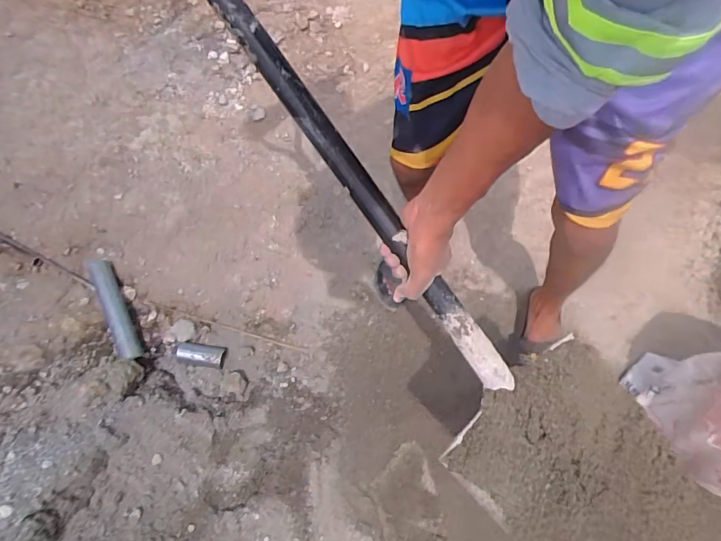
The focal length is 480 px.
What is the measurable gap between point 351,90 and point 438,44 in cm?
84.5

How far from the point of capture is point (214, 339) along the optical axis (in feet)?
3.657

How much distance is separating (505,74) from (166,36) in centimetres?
136.9

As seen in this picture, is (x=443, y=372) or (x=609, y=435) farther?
(x=443, y=372)

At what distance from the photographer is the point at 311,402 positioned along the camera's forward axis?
105.3 centimetres

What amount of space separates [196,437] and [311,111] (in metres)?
0.711

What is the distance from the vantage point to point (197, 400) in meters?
1.017

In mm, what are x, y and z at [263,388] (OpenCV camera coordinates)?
(-217, 264, 1074)

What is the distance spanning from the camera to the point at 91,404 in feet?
3.003

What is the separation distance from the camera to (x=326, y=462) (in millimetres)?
961

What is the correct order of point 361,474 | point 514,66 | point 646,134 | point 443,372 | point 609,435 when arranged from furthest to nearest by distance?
point 443,372
point 361,474
point 609,435
point 646,134
point 514,66

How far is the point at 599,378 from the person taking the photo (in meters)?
0.600

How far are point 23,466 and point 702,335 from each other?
4.611 ft

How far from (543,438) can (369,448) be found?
49.3cm

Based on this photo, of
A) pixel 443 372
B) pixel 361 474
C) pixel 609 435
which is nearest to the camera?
pixel 609 435

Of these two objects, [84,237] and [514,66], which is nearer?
[514,66]

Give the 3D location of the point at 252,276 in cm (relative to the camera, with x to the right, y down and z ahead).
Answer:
(-25.9, 1.5, 114.9)

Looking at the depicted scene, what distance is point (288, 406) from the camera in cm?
104.8

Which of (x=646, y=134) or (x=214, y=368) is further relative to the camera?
(x=214, y=368)

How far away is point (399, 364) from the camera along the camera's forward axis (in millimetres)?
1081

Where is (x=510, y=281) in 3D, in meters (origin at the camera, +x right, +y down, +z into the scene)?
(0.345, 0.025, 1.100)

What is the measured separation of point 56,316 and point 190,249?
33.8 centimetres

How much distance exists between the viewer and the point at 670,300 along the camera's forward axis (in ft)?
3.577
